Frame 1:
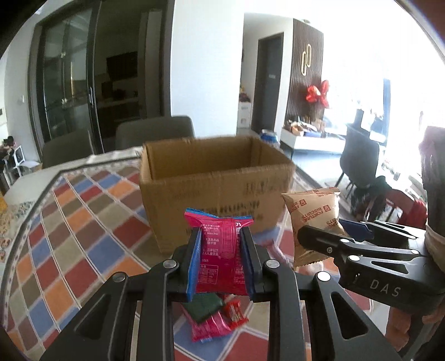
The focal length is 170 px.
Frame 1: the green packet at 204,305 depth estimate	0.185 metres
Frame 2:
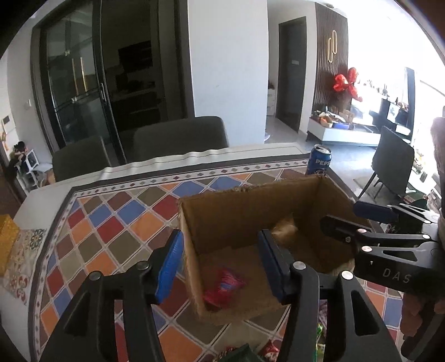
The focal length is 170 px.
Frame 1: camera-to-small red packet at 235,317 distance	0.183 metres
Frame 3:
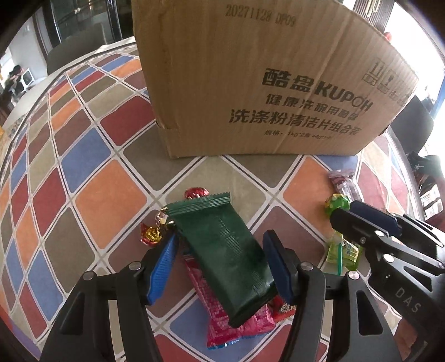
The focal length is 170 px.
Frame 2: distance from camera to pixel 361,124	2.146 metres
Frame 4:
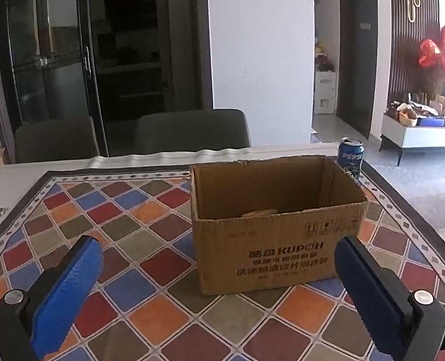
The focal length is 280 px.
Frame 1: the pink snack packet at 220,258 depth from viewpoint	0.111 metres
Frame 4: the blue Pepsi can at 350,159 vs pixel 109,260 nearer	pixel 109,260
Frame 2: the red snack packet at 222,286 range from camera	0.223 metres
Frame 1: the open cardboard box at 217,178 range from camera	0.209 metres
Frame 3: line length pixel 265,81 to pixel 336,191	0.135 metres
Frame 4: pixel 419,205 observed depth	1.701 metres
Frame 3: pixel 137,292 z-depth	0.057 metres
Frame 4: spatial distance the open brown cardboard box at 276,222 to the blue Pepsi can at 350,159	0.375 metres
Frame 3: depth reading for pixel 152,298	0.061 metres
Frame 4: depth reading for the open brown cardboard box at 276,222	0.331 metres
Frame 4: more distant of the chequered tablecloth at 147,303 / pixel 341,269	the chequered tablecloth at 147,303
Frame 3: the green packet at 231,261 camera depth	0.100 metres
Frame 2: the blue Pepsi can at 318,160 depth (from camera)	0.397 metres
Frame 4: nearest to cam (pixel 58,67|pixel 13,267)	pixel 13,267
